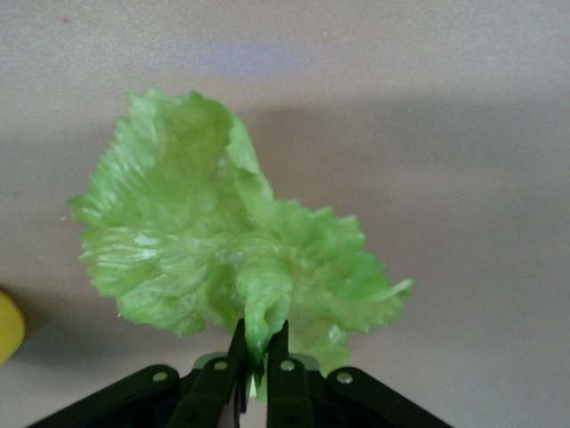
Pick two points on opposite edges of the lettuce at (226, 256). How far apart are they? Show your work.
True size ≈ 13.4 cm
Endpoints: (103, 152), (345, 357)
Size in pixels = √((345 − 103)² + (357 − 152)²) = 317 px
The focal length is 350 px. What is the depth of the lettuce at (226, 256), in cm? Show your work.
Depth = focal length × true size / size in pixels = 350 × 13.4 / 317 = 14.8 cm
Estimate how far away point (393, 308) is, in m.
0.133
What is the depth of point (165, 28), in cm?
13.0
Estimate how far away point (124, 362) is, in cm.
18.5
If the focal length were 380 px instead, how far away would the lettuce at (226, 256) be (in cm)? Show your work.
Depth = focal length × true size / size in pixels = 380 × 13.4 / 317 = 16.1 cm
